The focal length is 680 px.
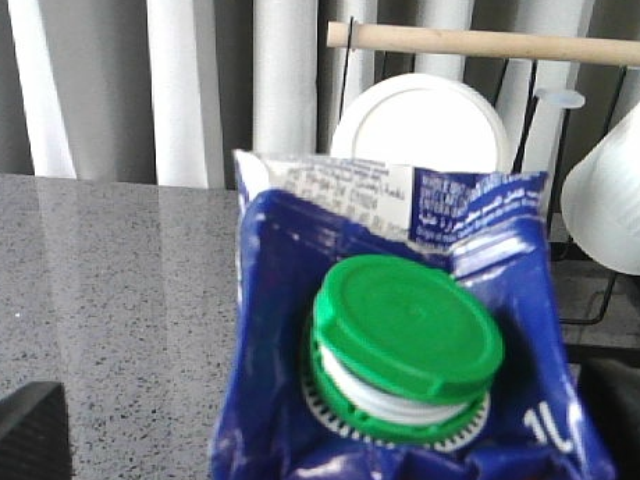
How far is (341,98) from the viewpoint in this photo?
0.541 m

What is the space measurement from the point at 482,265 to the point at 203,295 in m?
0.342

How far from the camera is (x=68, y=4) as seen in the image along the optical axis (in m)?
0.531

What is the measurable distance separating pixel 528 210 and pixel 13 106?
0.582 metres

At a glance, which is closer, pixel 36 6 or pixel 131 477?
pixel 131 477

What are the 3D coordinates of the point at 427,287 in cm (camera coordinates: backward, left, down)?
(-11.5, -1.8, 0.8)

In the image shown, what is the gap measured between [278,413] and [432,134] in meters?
0.241

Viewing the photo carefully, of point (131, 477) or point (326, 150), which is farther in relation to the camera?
point (326, 150)

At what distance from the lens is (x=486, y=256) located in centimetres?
12.8

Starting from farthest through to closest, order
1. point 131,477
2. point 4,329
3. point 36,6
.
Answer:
1. point 36,6
2. point 4,329
3. point 131,477

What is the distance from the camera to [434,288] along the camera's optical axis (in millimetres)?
116

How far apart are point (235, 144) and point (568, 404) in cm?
51.6

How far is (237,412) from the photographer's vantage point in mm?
100

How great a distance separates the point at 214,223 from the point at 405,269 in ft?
1.421

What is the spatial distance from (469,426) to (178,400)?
0.280 metres

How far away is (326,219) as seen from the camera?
4.99 inches

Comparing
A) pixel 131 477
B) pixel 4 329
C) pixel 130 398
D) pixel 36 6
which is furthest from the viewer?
pixel 36 6

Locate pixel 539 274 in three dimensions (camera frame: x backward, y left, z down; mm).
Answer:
(-120, -38, 6)

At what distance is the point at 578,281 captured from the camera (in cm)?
47.5

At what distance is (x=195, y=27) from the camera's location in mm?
527

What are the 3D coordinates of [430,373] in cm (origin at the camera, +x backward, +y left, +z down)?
(-9.8, -1.6, 1.9)

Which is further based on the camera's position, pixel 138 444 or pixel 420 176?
pixel 138 444

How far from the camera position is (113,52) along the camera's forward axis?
566 mm
